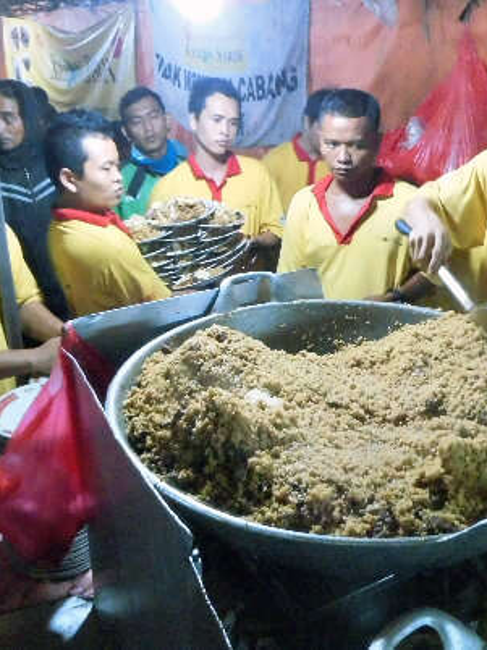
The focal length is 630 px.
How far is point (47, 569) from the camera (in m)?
1.529
